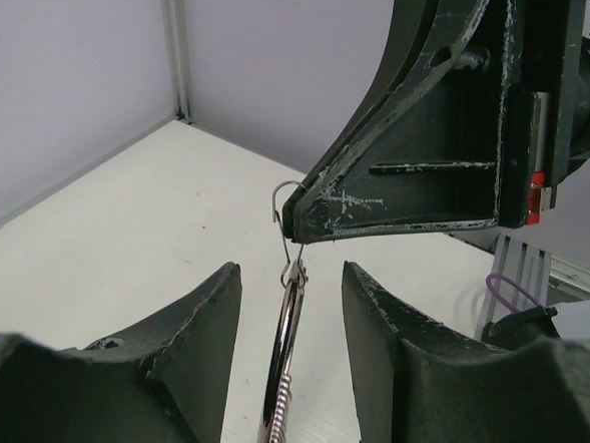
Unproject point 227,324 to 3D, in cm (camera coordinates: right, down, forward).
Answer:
(-2.0, 3.0, 11.6)

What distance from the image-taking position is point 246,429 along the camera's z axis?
17.28 inches

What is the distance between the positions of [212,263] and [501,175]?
49.9 cm

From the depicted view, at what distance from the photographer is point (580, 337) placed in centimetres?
37.8

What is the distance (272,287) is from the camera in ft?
1.896

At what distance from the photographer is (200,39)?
30.83 inches

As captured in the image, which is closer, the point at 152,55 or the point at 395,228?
the point at 395,228

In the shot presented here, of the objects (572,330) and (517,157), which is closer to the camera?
(517,157)

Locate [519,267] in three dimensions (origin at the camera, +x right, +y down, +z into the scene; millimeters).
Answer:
(376, 76, 655)

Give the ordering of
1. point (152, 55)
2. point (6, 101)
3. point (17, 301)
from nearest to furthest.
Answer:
point (17, 301), point (6, 101), point (152, 55)

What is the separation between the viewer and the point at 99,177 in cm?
70.9

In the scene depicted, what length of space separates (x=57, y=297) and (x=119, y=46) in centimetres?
45.6

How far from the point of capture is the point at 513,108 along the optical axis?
144 millimetres

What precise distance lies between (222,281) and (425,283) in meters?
0.544

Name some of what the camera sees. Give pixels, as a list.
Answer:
- keyring [284,360]

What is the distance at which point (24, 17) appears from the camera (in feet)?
1.810

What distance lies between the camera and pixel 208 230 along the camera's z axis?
0.644 metres

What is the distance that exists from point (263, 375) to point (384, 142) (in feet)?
1.350
